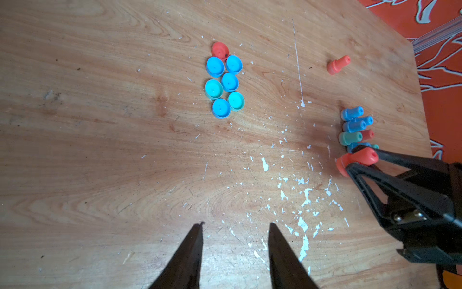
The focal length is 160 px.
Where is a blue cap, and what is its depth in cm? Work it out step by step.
Pixel: (215, 66)
Endpoints: (208, 73), (221, 60)
Apparent size = √((221 - 208)² + (73 - 60)²) = 18 px
Real size ≈ 2.8 cm
Depth = focal length × real size / apparent size = 160 × 2.8 / 18 = 24.9 cm
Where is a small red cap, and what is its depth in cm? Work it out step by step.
Pixel: (220, 51)
Endpoints: (212, 46), (228, 55)
Apparent size = √((228 - 212)² + (55 - 46)²) = 18 px
Real size ≈ 2.7 cm
Depth = focal length × real size / apparent size = 160 × 2.7 / 18 = 24.0 cm
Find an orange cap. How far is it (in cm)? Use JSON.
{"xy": [366, 157], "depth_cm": 18.8}
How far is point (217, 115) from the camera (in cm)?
22.8
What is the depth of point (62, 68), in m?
0.170
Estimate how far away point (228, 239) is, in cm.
21.0
